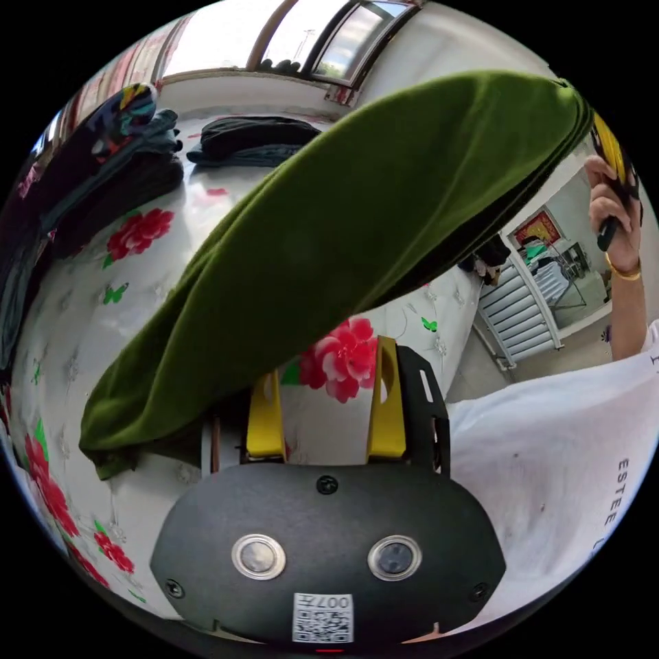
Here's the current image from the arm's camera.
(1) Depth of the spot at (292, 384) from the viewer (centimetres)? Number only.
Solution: 22.4
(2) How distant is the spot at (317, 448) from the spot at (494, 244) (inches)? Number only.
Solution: 29.6
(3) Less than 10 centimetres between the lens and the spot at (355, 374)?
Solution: no
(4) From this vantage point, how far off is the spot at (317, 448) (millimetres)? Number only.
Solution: 201
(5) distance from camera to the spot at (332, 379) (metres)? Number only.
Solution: 0.241
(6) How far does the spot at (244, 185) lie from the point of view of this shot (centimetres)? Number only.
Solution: 35.0
